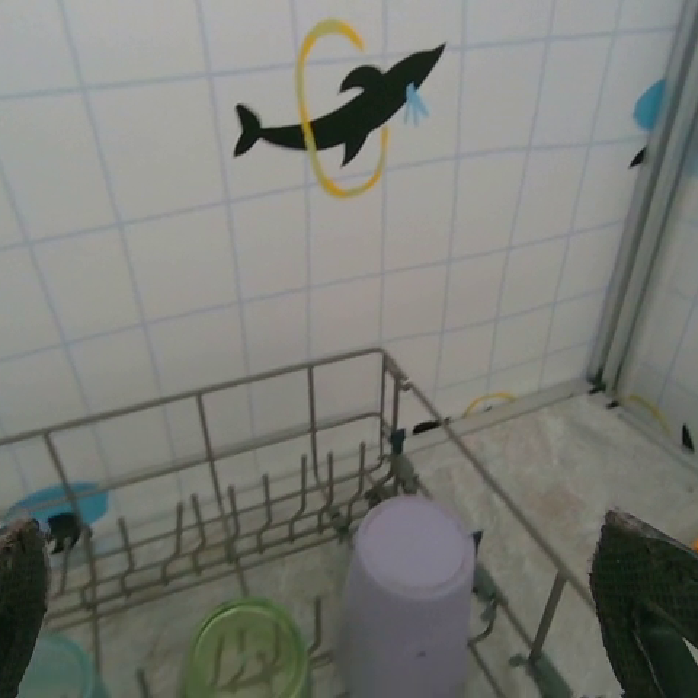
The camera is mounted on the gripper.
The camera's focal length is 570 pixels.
Prompt: In a mirrored, selfie-style preview of this shot, which way from the green cup at (x=246, y=655) is the lavender cup at (x=410, y=596): right or left?
[a] right
[b] left
Response: b

Prompt: Would pushing the lavender cup at (x=410, y=596) toward the gripper mean moving it leftward in the camera's view?
[a] no
[b] yes
Response: b

